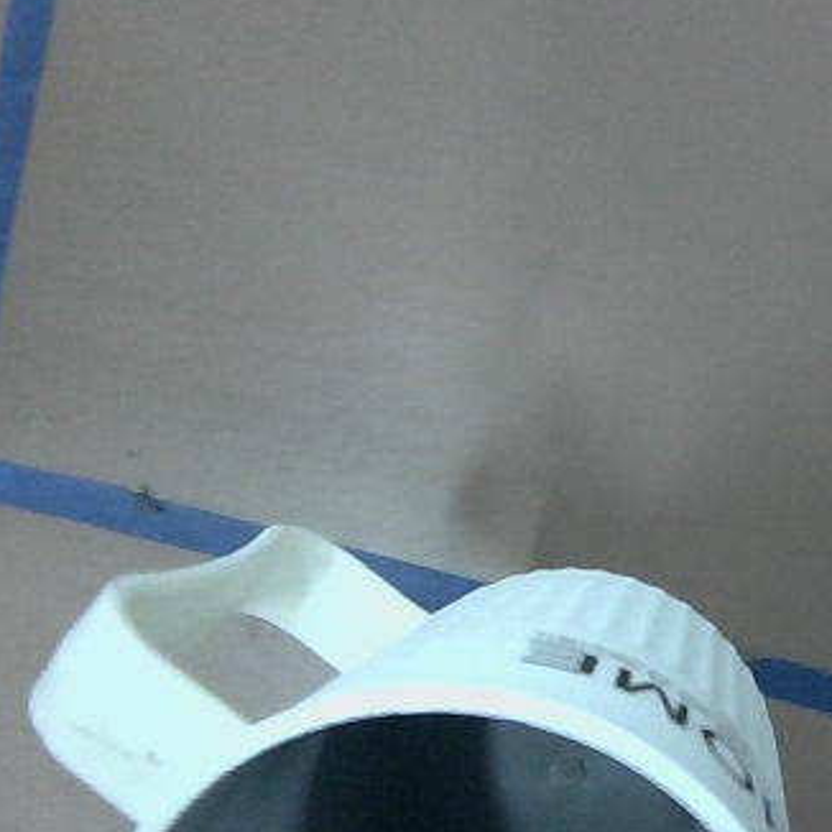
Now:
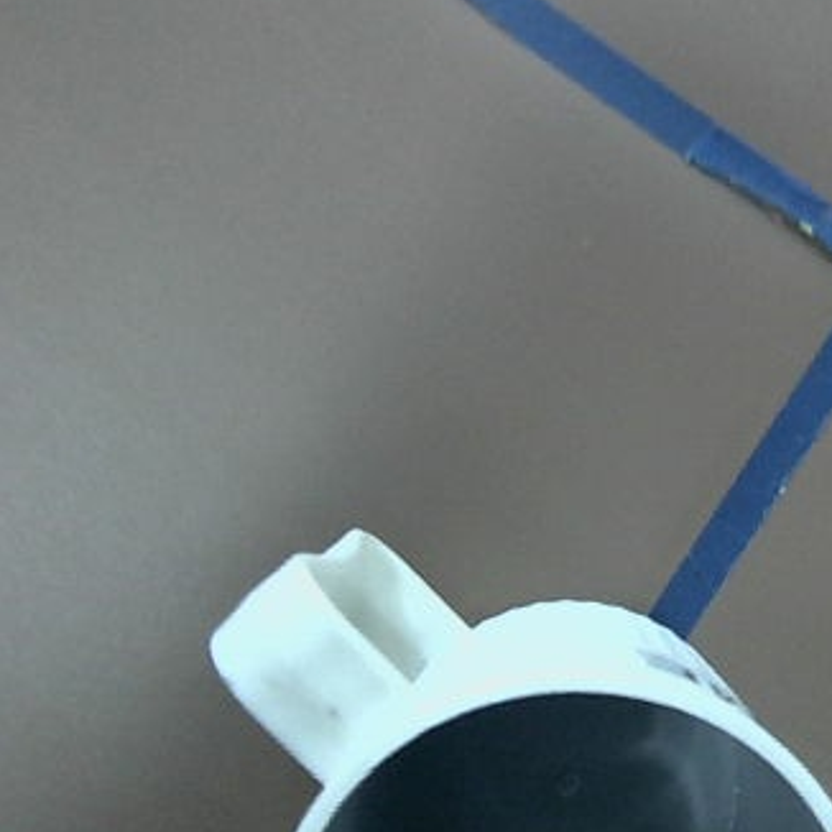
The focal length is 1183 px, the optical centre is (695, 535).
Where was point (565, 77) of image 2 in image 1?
out of view
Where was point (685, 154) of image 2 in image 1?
out of view
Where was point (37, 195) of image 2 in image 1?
out of view
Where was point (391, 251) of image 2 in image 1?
out of view
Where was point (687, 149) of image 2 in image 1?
out of view
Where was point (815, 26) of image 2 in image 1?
out of view
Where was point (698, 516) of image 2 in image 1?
out of view
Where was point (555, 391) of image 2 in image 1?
out of view
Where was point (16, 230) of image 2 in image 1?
out of view
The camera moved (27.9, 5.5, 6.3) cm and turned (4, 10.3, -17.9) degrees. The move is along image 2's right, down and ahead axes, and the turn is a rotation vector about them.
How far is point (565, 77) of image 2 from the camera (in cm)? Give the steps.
In image 1: out of view, so can't triangulate
Depth: about 24.2 cm
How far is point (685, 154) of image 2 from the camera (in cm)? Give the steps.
In image 1: out of view, so can't triangulate
Depth: about 24.6 cm
